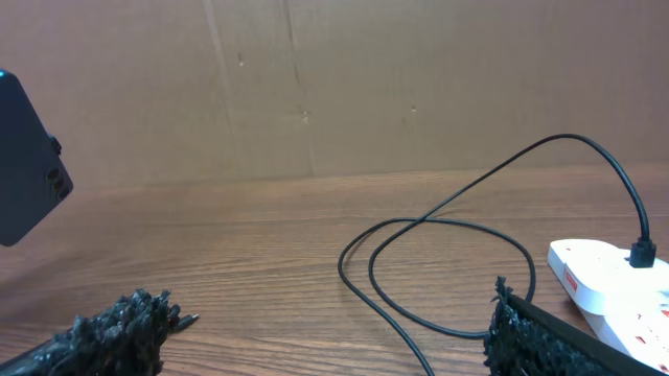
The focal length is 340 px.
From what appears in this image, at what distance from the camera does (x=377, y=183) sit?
0.596 m

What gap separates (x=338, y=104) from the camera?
0.599 m

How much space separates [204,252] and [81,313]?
0.493 ft

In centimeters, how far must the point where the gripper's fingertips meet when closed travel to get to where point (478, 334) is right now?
25.4

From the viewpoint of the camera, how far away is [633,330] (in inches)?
9.91

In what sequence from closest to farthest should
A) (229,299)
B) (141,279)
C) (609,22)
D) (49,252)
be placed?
1. (229,299)
2. (141,279)
3. (609,22)
4. (49,252)

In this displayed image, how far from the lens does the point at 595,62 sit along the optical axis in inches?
19.81

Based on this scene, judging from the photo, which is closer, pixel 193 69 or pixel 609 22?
pixel 609 22

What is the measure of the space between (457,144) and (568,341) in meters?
0.561

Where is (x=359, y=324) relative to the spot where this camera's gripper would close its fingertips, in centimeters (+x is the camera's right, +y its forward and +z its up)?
(2.7, 22.8, -9.7)

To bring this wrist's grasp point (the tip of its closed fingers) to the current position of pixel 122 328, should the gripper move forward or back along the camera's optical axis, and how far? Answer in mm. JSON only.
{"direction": "back", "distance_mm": 20}

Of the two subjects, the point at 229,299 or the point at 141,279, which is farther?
the point at 141,279

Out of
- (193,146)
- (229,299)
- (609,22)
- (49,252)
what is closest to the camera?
(229,299)

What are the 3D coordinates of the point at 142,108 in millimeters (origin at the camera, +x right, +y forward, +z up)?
(-373, 666, 155)

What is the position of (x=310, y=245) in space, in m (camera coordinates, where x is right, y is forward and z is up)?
(-0.027, 0.450, -0.079)

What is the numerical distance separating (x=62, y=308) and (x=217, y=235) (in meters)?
0.199

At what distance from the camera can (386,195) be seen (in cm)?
55.1

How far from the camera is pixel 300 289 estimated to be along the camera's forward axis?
37.7cm

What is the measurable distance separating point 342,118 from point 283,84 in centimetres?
12.0

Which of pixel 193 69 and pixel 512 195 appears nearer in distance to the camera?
pixel 512 195

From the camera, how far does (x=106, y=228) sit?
0.579 meters

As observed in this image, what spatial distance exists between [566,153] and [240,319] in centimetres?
56.2

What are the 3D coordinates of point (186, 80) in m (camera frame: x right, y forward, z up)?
(-0.269, 0.628, 0.197)

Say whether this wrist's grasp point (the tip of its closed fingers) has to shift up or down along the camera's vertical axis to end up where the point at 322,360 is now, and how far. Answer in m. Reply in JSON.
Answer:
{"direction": "down", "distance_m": 0.117}

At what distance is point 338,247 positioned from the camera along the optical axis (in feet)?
1.451

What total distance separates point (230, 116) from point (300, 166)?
163mm

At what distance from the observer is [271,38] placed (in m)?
0.572
